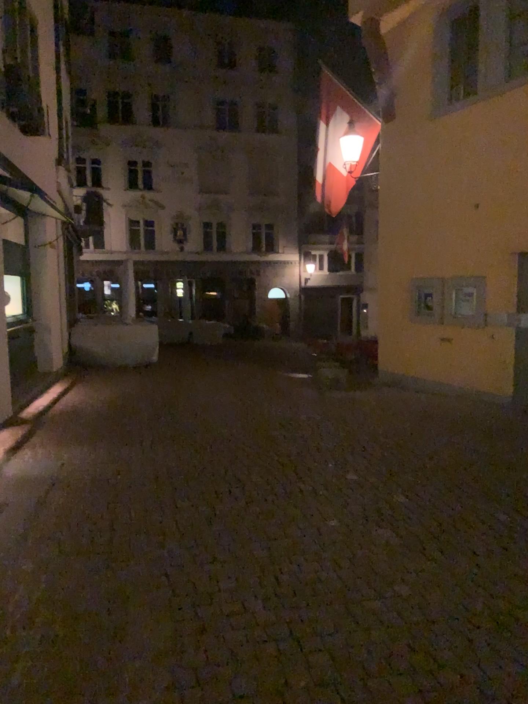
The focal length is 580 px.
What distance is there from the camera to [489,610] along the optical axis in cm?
275

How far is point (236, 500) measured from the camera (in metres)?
4.18

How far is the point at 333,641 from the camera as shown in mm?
2508

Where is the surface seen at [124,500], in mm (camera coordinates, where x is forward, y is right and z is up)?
(4125, -981, -1102)

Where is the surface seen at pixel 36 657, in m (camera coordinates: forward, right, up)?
(2.37, -0.92, -1.27)

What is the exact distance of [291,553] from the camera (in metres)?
3.35

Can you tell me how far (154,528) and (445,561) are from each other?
1.75 meters

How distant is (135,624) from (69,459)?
8.60ft

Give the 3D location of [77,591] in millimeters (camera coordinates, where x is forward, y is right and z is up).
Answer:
(2873, -913, -1213)

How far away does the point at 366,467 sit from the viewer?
4.96 m

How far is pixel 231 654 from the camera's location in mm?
2416

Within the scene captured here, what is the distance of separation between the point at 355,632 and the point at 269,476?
86.7 inches

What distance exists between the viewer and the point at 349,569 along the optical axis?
3156mm

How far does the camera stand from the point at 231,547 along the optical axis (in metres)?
3.41

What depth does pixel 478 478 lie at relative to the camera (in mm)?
4699
